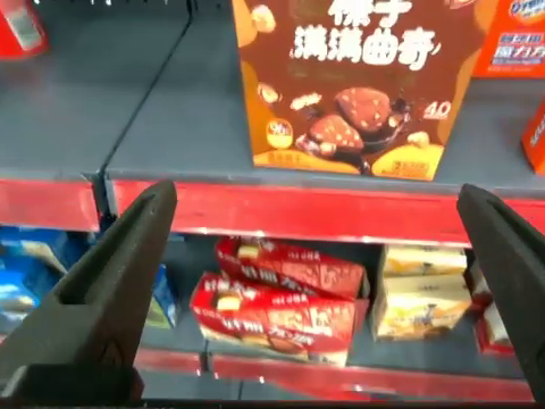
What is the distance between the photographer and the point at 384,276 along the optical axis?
21.36 inches

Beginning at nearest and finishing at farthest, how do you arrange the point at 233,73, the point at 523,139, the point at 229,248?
1. the point at 523,139
2. the point at 233,73
3. the point at 229,248

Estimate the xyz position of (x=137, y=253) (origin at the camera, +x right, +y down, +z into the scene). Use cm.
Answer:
(-3.3, 1.2, 9.5)

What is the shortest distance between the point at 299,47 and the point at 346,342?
0.42m

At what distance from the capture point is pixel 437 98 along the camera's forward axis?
0.22m

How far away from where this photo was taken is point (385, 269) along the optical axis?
0.55 meters

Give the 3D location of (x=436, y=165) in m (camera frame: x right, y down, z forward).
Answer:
(0.116, -0.028, 0.256)

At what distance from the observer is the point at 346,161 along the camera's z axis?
26.9 cm

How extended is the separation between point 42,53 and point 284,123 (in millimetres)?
346

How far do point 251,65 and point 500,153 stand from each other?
8.14 inches

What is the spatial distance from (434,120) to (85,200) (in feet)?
0.88

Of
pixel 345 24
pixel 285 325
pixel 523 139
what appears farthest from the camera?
pixel 285 325

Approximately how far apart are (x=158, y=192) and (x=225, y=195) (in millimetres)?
173

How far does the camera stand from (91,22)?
48.4cm

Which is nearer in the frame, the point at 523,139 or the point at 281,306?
the point at 523,139

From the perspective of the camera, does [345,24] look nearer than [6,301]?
Yes

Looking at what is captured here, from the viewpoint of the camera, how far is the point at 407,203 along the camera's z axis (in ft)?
0.88

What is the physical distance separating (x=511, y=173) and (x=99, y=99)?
0.37 m

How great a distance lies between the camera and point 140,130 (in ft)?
1.09

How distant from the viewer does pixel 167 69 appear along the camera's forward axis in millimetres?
399

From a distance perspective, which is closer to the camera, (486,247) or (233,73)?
(486,247)

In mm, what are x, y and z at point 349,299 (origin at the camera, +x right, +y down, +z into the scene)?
(113, 139, 537)

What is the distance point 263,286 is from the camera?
56.7 cm
